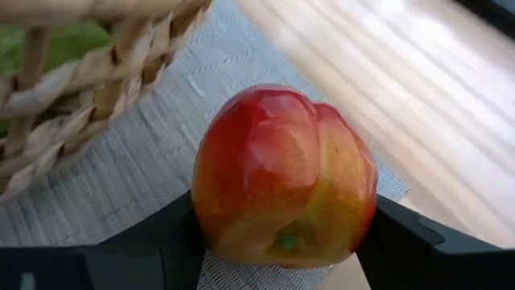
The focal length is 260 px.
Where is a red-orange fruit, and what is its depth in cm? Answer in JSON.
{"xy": [283, 174], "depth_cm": 6.9}
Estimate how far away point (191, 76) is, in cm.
15.4
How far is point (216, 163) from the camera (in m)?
0.075
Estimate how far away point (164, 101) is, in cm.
14.1
